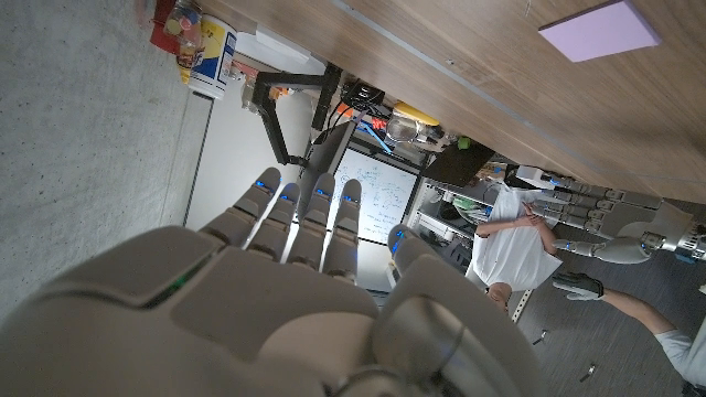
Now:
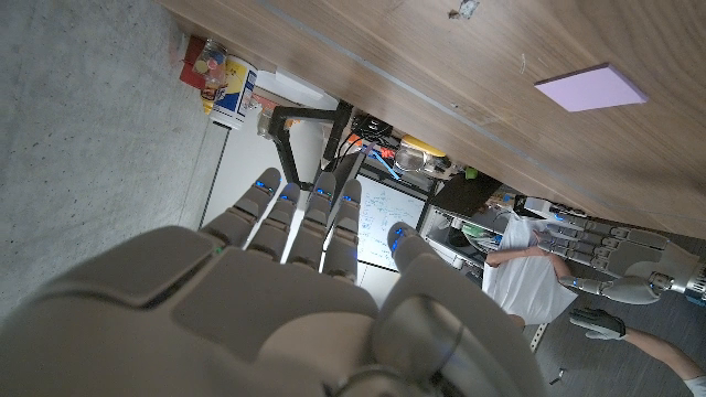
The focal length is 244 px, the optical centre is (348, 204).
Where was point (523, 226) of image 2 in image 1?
[513, 197]
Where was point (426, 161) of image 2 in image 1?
[418, 131]
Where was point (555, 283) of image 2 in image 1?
[541, 252]
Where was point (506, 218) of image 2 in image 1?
[497, 190]
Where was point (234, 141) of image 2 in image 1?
[218, 115]
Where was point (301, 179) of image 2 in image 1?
[290, 152]
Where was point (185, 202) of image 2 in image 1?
[170, 181]
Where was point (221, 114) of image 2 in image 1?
[200, 82]
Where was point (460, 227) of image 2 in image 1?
[451, 201]
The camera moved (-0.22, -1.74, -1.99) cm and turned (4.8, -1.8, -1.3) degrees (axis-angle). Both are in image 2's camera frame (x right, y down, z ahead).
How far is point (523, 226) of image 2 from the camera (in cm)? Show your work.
Match in image 1: (513, 197)
Lens distortion: small
Without the rotation = (513, 197) rotated by (-4.8, 1.8, 1.3) degrees = (525, 221)
Shift in y = 221 - 226 = -5 px, too small to triangulate
Depth by eye ≈ 183.9 cm
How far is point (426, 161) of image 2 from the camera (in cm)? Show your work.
Match in image 1: (418, 131)
Lens distortion: small
Without the rotation = (418, 131) rotated by (-4.8, 1.8, 1.3) degrees = (426, 154)
Shift in y = 154 - 161 = -7 px, too small to triangulate
Depth by eye ≈ 107.2 cm
